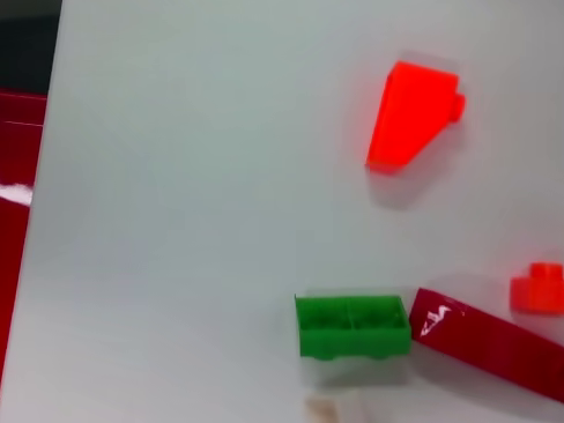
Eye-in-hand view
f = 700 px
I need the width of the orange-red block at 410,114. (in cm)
2.0 centimeters, roughly.

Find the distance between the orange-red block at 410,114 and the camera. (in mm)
Its depth is about 207 millimeters.

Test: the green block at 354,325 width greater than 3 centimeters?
nope

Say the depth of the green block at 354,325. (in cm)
19.8 centimeters, roughly.

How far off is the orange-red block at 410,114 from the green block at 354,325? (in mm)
63 millimeters

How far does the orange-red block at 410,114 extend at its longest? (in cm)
It's about 3.0 centimeters long.

